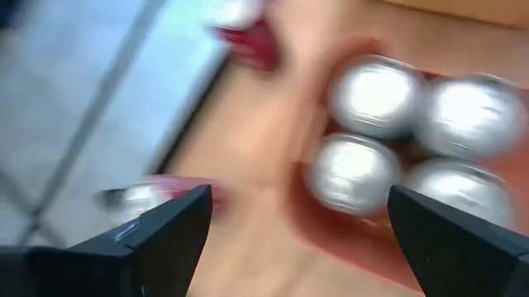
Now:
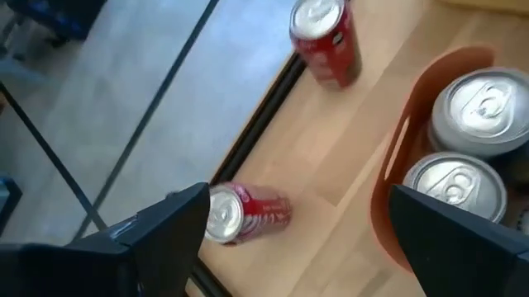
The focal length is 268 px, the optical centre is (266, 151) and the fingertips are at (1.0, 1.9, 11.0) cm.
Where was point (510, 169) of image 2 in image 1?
[407, 150]
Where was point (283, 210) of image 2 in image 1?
[217, 200]
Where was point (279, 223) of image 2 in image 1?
[216, 212]
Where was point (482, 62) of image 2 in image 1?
[367, 50]
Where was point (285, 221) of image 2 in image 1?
[221, 210]
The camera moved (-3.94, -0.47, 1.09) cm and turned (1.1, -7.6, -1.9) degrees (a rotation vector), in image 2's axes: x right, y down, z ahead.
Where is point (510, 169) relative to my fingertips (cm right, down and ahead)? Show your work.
Same point in image 1: (407, 150)
Lens distortion: small
Corrected for the turn = (407, 150) rotated by (-1.1, 7.6, 1.9) degrees = (456, 161)
Shift in x = 456 - 510 = -54 px
Pixels from centre = 456 - 266 = 190 px
Depth = (focal length * move right - pixels from centre * move ahead) / shift = (268 * (-3.94) - 190 * 1.09) / (-54) = (-1055.92 - 207.1) / (-54) = -1263.02 / (-54) = 23.4 cm
Right of the camera ~ 21.5 cm
Down from the camera ~ 1.7 cm
From the fingertips = (right, down, depth) - fingertips = (21.5, 1.7, 23.4) - (1.0, 1.9, 11.0) = (20.5, -0.2, 12.4) cm
Would closing now pinch that exact spot? no
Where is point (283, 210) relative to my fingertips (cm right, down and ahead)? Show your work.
Same point in image 1: (217, 200)
Lens distortion: small
Corrected for the turn = (217, 200) rotated by (-1.1, 7.6, 1.9) degrees = (251, 203)
Shift in x = 251 - 283 = -32 px
Pixels from centre = 251 - 266 = -15 px
Depth = (focal length * move right - pixels from centre * move ahead) / shift = (268 * (-3.94) - (-15) * 1.09) / (-32) = (-1055.92 - (-16.35)) / (-32) = -1039.57 / (-32) = 32.5 cm
Right of the camera ~ 2.0 cm
Down from the camera ~ 7.3 cm
From the fingertips = (right, down, depth) - fingertips = (2.0, 7.3, 32.5) - (1.0, 1.9, 11.0) = (1.0, 5.4, 21.5) cm
Would closing now pinch that exact spot? no
